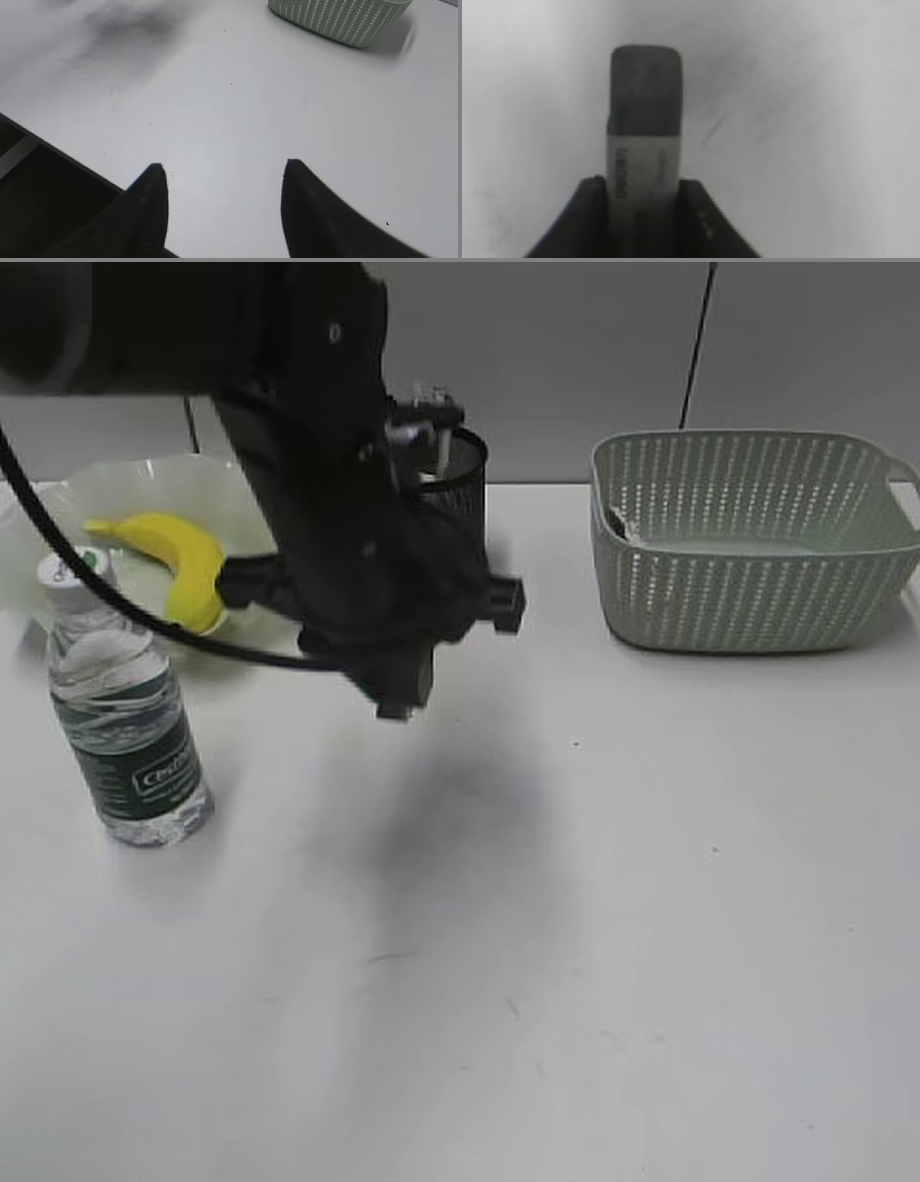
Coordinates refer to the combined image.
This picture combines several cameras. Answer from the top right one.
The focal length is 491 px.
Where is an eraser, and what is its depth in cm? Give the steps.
Position in the image: (646, 93)
Edge pixels: (607, 177), (678, 181)
Size in the image = √((678 - 607)² + (181 - 177)²) = 71 px
Real size ≈ 1.6 cm
Distance = focal length · real size / size in the image = 491 · 1.6 / 71 = 11.1 cm
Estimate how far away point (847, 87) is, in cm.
20.4
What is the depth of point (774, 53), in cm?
19.9
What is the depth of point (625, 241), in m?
0.109
